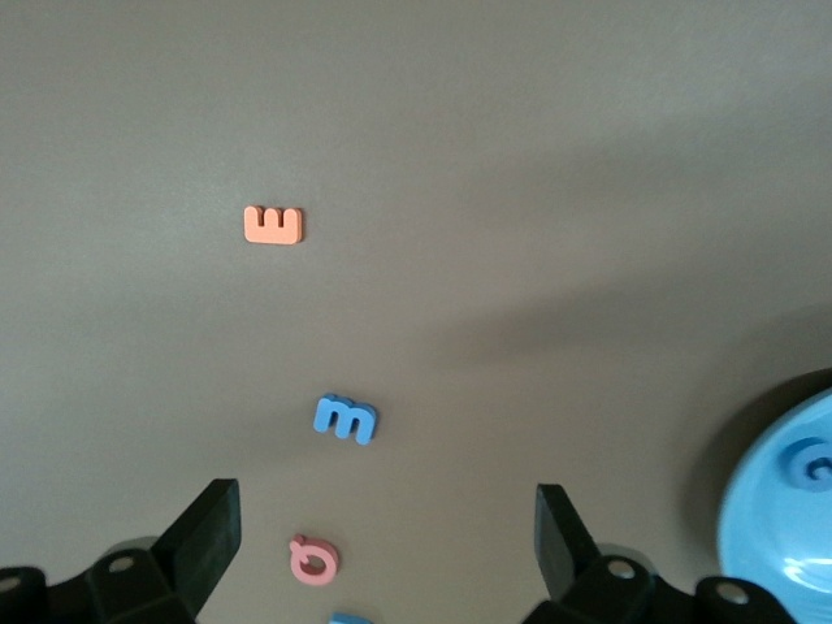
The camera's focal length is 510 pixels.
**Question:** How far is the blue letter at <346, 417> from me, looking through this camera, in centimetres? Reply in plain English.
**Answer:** In this image, the depth of the blue letter at <346, 417> is roughly 31.5 centimetres.

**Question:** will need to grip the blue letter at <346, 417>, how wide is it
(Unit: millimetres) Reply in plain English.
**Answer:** The true width of the blue letter at <346, 417> is 26 millimetres.

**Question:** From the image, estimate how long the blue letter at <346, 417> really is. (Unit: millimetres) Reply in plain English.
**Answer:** Based on the photo, the length of the blue letter at <346, 417> is estimated at 37 millimetres.

